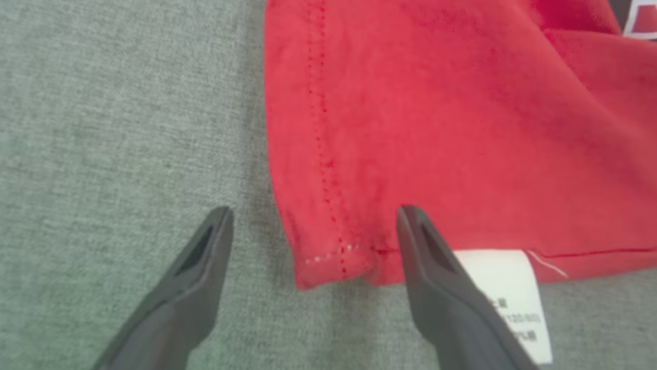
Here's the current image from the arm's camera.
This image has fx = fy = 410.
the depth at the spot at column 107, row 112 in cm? approximately 10.7 cm
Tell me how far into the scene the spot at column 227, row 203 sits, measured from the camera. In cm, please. approximately 10.8 cm
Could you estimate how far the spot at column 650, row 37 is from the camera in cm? approximately 17.7 cm
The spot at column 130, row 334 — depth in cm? approximately 6.7 cm
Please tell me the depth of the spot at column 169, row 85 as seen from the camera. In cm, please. approximately 11.7 cm
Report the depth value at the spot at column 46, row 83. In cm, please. approximately 10.5 cm
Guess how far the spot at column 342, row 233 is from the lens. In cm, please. approximately 11.4 cm
